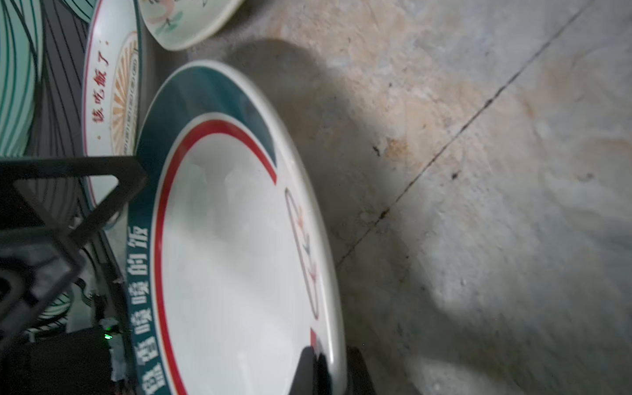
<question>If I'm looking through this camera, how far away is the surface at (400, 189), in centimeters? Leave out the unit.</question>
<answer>9.0</answer>
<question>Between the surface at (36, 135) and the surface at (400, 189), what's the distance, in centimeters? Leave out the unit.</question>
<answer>54.5</answer>
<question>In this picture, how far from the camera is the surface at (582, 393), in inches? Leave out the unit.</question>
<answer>2.4</answer>
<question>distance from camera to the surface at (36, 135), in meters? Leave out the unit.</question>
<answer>0.436</answer>
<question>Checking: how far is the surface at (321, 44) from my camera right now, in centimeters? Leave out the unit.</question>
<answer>11.3</answer>
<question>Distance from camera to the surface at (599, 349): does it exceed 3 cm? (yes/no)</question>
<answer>yes</answer>
